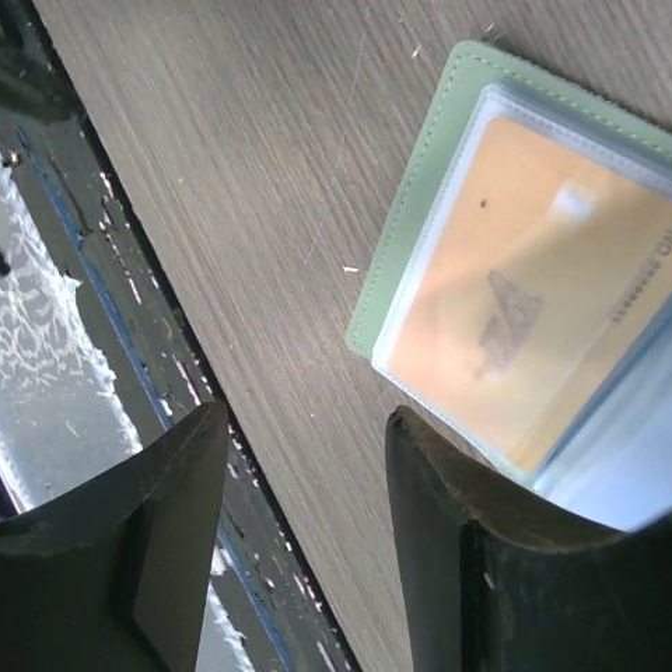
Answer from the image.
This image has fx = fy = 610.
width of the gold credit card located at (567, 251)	2 inches
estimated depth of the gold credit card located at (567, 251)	6 inches
